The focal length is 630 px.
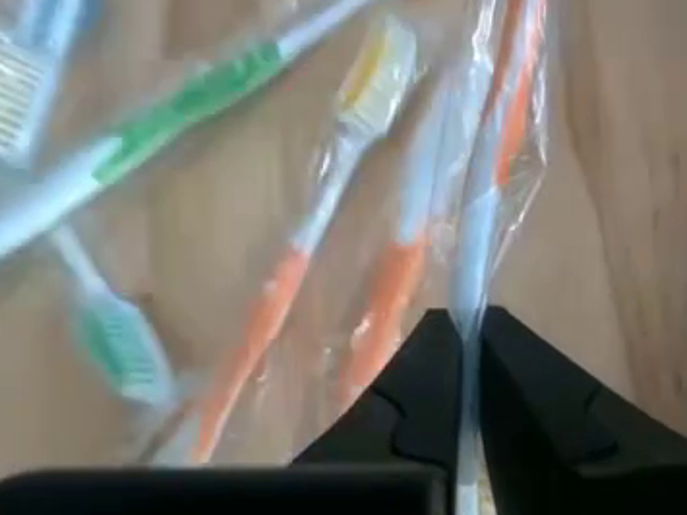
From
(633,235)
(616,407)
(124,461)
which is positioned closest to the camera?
(616,407)

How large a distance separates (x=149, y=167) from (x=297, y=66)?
52 mm

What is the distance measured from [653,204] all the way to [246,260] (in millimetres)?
110

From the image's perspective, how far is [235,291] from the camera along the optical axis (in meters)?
0.176

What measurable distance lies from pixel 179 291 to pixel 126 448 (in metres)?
0.044

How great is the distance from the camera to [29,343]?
19.0 centimetres

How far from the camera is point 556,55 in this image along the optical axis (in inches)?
6.50

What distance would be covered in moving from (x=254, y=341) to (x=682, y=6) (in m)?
0.148

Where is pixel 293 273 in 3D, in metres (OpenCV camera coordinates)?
(-0.013, 0.004, 0.172)

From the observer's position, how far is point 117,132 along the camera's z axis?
0.600 feet

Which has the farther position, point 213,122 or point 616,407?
point 213,122

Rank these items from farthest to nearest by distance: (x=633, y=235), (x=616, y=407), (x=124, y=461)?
1. (x=124, y=461)
2. (x=633, y=235)
3. (x=616, y=407)

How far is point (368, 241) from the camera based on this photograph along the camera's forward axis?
0.557 ft

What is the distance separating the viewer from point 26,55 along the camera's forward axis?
18.3cm

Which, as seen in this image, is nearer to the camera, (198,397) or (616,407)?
(616,407)

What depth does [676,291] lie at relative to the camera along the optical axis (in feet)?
0.497

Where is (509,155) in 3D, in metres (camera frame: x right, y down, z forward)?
(0.045, -0.027, 0.165)

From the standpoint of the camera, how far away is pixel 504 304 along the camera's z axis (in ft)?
0.529

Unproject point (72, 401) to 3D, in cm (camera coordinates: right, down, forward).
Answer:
(-7.5, 4.0, 18.5)

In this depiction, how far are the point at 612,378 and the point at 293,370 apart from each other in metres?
0.083

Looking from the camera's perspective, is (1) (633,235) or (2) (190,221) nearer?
(1) (633,235)

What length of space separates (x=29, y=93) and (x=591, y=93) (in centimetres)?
15.4

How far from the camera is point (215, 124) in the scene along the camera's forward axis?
7.22 inches
